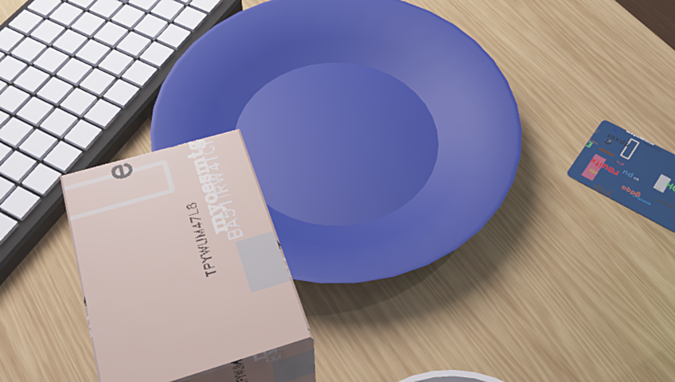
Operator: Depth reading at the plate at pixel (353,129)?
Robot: 51.1cm, roughly.
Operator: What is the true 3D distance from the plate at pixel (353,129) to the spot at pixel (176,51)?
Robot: Close to 13.0cm.
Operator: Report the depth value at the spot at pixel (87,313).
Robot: Roughly 24.8cm from the viewpoint.
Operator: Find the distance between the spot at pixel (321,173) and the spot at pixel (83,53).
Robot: Just about 18.0cm.
